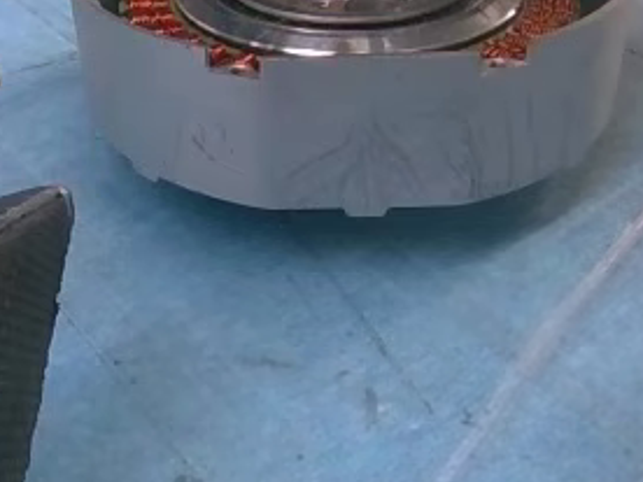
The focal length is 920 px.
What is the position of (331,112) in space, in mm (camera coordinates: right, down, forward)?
(1, -16, 116)

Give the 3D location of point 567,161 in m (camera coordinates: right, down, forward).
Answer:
(0.035, -0.012, 0.133)

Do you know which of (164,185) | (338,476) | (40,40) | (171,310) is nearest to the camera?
(338,476)

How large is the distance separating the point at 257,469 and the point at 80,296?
41 mm

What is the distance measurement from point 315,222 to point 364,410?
0.130 feet

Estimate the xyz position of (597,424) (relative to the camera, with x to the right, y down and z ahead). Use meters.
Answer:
(0.034, 0.022, 0.116)

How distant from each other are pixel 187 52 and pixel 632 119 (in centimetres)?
9.4

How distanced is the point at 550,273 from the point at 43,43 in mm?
124

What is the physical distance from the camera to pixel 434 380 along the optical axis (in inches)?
4.81

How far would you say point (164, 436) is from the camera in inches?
4.52

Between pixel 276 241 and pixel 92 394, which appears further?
pixel 276 241

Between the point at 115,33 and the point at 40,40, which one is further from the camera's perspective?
the point at 40,40

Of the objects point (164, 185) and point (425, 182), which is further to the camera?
point (164, 185)

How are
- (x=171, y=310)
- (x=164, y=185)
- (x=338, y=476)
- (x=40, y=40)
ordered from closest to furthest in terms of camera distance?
(x=338, y=476), (x=171, y=310), (x=164, y=185), (x=40, y=40)

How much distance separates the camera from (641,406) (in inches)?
4.67

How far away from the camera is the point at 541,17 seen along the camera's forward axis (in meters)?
0.138

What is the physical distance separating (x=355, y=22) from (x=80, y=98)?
0.239ft

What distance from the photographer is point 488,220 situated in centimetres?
14.9

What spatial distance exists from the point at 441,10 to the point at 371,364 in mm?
52

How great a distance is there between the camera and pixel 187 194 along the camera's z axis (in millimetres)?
155

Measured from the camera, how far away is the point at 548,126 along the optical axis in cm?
12.6

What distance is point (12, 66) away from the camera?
19.1 centimetres

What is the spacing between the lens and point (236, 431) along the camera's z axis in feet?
0.380
